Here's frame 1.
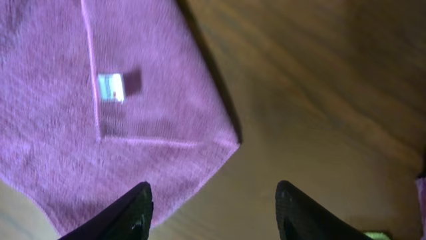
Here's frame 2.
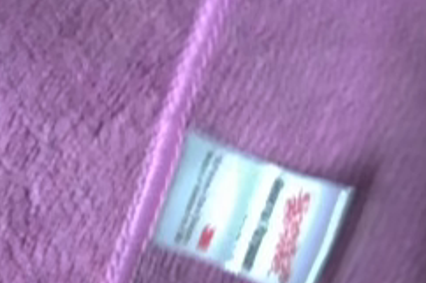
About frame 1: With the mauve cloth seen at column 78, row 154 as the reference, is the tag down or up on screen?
up
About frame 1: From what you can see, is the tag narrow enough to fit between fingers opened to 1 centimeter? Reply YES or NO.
NO
